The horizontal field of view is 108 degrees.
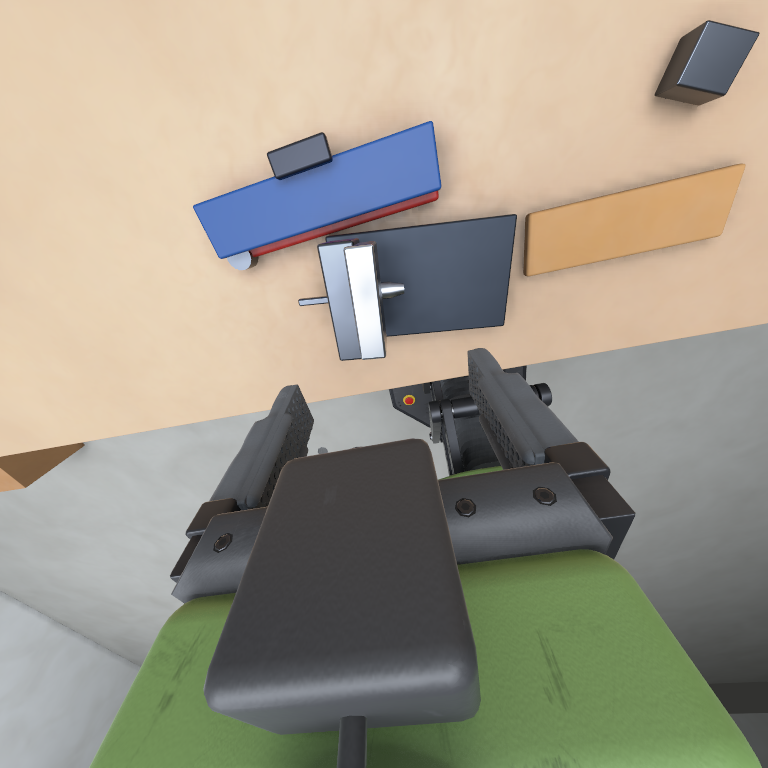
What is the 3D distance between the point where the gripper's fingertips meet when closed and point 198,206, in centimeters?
30.6

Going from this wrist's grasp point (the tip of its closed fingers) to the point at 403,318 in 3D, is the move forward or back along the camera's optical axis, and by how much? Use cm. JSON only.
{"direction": "forward", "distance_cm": 20.7}

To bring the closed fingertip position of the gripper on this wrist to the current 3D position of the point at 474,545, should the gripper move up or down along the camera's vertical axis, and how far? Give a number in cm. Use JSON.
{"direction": "down", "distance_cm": 3.1}

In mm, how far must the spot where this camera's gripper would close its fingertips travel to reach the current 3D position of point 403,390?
918

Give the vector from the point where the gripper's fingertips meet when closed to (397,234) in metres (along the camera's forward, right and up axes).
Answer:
(0.158, 0.015, 0.175)

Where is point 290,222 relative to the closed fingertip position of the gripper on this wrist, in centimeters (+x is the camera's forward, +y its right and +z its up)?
(13.9, -10.2, 17.7)

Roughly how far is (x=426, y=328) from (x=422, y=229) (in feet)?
0.386

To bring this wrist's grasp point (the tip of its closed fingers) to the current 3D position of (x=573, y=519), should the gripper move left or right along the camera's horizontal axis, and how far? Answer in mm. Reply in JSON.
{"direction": "right", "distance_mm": 39}

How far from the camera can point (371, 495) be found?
1.82 inches

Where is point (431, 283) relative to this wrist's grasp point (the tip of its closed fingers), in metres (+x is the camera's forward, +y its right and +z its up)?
(0.184, 0.059, 0.128)

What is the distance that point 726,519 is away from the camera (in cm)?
181.4

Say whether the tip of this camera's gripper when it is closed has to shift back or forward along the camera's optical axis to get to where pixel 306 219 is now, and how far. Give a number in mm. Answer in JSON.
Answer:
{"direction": "forward", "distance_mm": 137}

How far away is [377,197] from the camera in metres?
0.285

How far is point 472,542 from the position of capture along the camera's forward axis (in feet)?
0.187

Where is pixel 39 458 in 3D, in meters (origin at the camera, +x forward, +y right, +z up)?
(1.384, -1.741, -0.377)

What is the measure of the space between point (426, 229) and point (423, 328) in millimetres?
117

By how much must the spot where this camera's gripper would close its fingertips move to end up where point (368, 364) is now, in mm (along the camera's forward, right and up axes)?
(266, -25, 32)

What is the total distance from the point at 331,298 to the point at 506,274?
0.712 ft

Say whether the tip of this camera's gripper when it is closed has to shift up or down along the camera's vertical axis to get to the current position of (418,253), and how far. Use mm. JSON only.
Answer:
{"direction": "up", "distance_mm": 158}

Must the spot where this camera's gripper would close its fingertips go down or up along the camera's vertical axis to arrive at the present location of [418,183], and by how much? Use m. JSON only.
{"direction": "up", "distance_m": 0.206}
